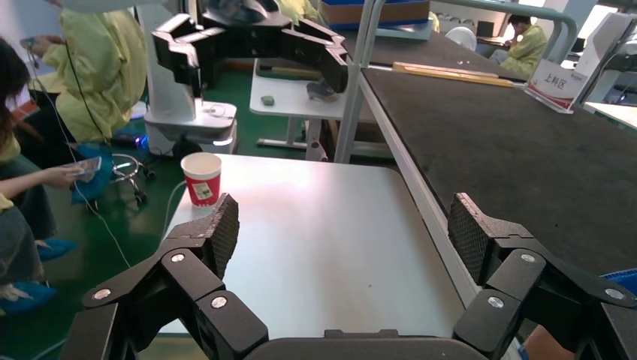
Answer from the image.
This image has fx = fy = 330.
> Find the true width of the red paper cup located at x=200, y=178. (in cm)
7.2
> The red paper cup located at x=200, y=178 is how far from the camera? (in cm)
70.2
> Report the point-to-point distance between the red paper cup located at x=200, y=178 and the white table located at x=315, y=247. (in cm)
28.5
> How far off is the white table located at x=315, y=247 from whoever took this picture? (in cm)
68.5
> How much does the red paper cup located at x=200, y=178 measure along its longest side? (in cm)
12.6
